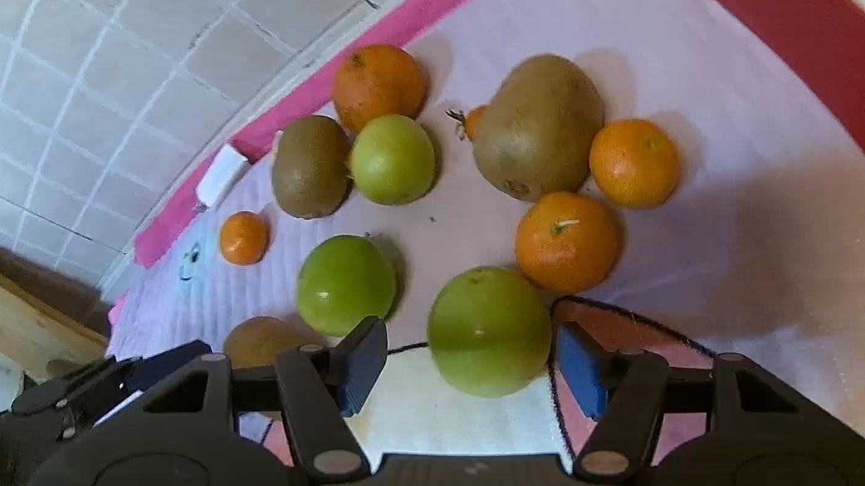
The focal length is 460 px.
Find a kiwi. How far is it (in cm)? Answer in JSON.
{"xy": [534, 135], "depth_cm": 18.2}
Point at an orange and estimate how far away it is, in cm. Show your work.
Position in the image: (568, 239)
Edges: (518, 226), (616, 260)
Size in the image = √((616 - 518)² + (260 - 226)²) = 104 px
True size ≈ 4.2 cm
Depth = focal length · true size / size in the image = 460 · 4.2 / 104 = 18.6 cm
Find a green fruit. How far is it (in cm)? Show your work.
Position in the image: (490, 327)
Edges: (462, 274), (516, 390)
Size in the image = √((516 - 462)² + (390 - 274)²) = 128 px
True size ≈ 4.9 cm
Depth = focal length · true size / size in the image = 460 · 4.9 / 128 = 17.6 cm
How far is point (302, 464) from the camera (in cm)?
5.6
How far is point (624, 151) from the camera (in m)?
0.17
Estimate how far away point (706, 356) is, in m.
0.15
